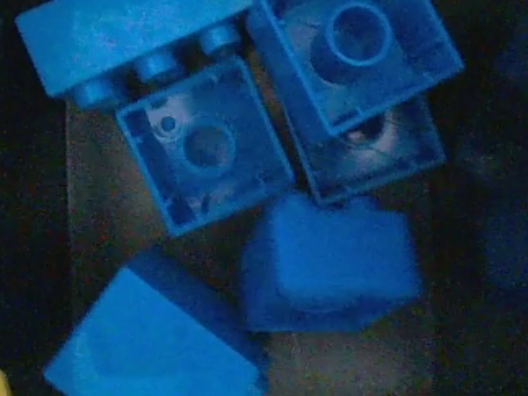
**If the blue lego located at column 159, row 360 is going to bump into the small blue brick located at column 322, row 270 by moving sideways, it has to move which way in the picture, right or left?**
right

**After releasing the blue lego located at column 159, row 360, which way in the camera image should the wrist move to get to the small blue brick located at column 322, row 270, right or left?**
right

